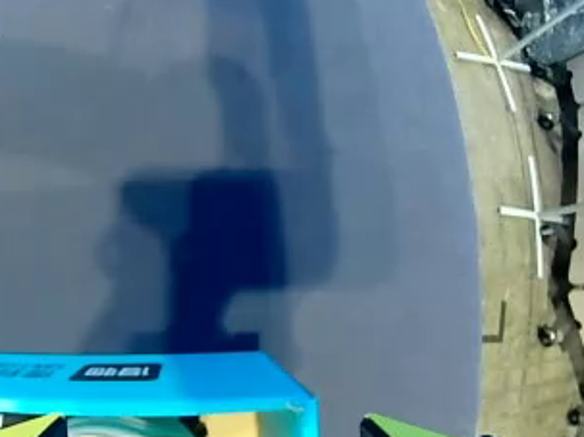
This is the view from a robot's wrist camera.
The depth of the surface at column 280, row 414 is twenty-four centimetres.
The distance from the camera to the surface at column 299, row 158 comes out to thirty-six centimetres.
The distance from the camera to the surface at column 444, row 368 comes out to thirty-seven centimetres.
